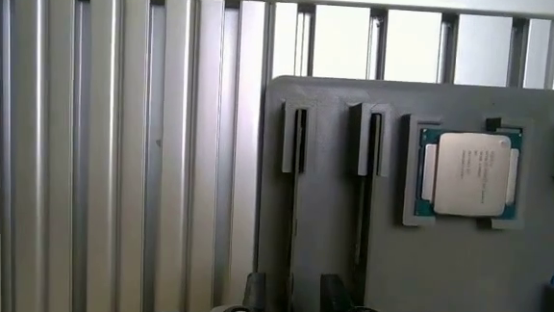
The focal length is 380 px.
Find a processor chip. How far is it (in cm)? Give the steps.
Pixel: (471, 174)
Opposite edges: (469, 216), (475, 133)
Size in the image = sqrt((475 - 469)**2 + (216 - 133)**2) = 83 px
Actual size ~ 4.2 cm
Distance from the camera = focal length * actual size / size in the image = 380 * 4.2 / 83 = 19.2 cm
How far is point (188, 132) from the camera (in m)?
0.21
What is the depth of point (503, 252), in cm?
20.9
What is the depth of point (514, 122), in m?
0.19
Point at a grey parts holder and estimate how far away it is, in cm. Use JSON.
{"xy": [339, 165], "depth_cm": 20.4}
